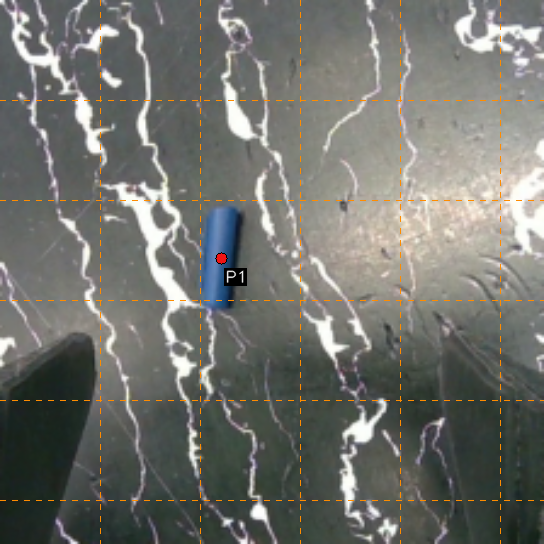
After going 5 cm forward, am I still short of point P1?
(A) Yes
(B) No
A
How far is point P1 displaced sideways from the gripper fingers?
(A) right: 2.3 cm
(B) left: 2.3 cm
B
